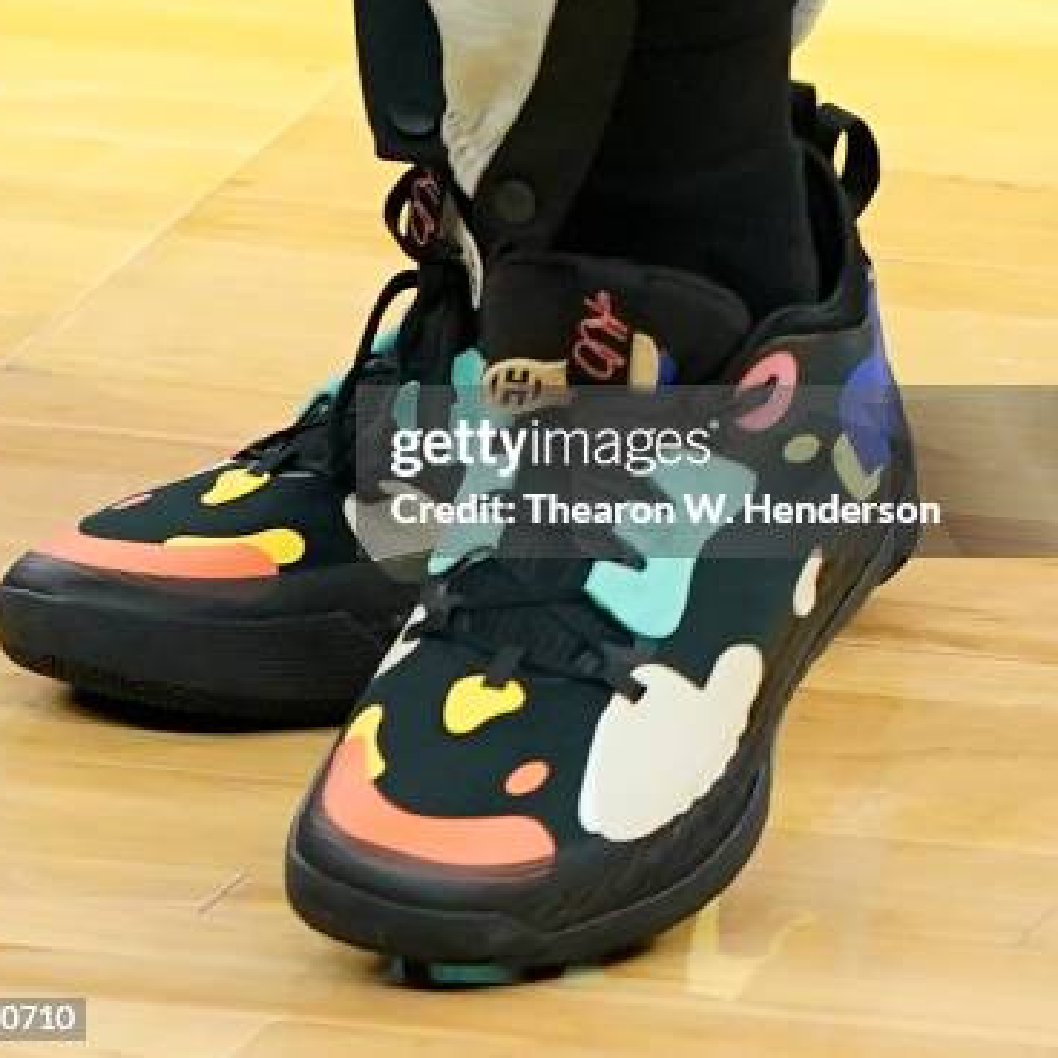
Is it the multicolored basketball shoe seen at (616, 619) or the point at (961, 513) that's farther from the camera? the point at (961, 513)
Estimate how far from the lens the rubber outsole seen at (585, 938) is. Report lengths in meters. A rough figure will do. about 1.9 metres
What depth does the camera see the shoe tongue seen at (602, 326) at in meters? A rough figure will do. about 1.9 metres
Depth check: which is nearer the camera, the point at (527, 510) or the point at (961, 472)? the point at (527, 510)
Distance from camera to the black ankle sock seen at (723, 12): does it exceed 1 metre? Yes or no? yes
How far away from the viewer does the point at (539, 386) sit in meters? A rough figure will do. about 2.0 metres
